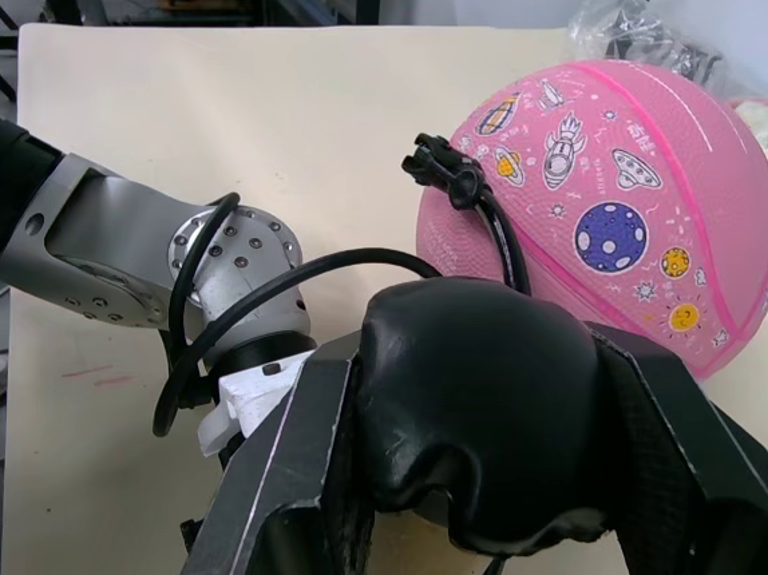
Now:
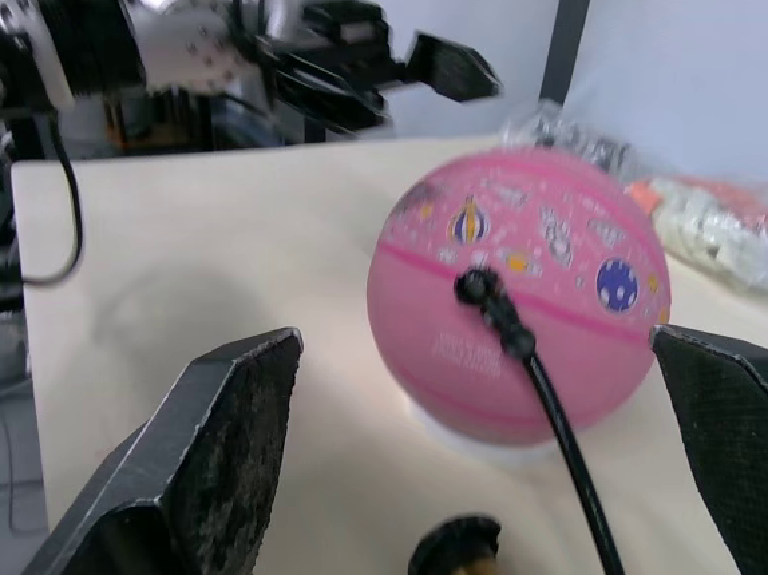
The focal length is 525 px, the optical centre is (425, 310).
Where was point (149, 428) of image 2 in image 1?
on the gripper
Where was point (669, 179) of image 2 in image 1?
[762, 105]
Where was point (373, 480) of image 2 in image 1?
hidden
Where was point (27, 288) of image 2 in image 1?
hidden
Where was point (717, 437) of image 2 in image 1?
on the gripper
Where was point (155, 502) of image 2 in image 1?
on the gripper
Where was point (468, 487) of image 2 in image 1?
hidden
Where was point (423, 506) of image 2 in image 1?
hidden
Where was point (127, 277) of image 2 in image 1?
[127, 169]
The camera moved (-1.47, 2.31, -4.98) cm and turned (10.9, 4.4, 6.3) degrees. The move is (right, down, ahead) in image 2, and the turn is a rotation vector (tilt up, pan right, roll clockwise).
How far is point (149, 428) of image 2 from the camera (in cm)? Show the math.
In image 1: it moves with the camera, so can't triangulate
Depth by eye ≈ 6.3 cm
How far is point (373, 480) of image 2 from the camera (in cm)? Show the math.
In image 1: hidden, so can't triangulate
Depth by eye ≈ 29.3 cm
